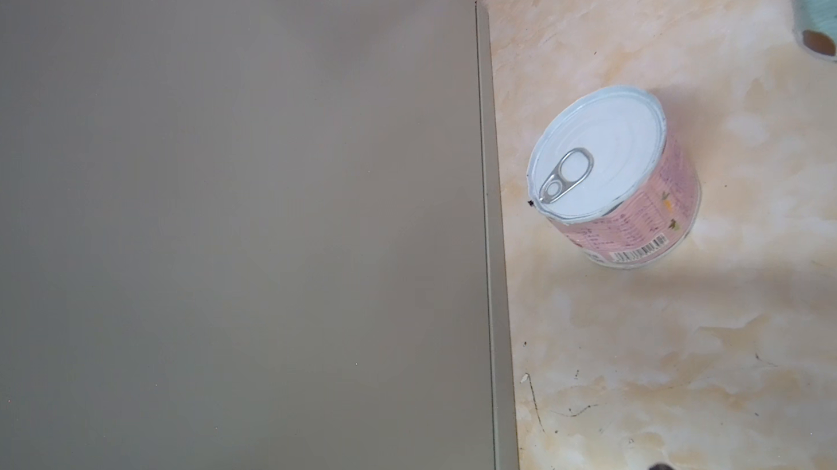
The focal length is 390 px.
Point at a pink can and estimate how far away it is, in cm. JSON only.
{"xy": [614, 184], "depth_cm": 18.6}
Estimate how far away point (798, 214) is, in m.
0.181
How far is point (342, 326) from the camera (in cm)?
17.2
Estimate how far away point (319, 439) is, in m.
0.149
